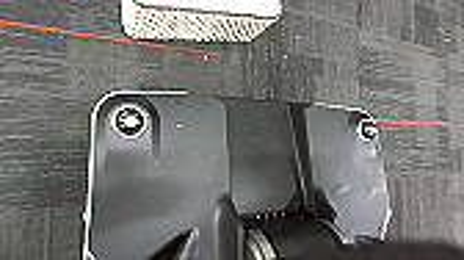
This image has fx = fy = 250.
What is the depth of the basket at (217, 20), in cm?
63.9
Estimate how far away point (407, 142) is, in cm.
111.5
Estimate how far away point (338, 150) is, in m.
0.581
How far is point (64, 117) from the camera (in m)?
0.602
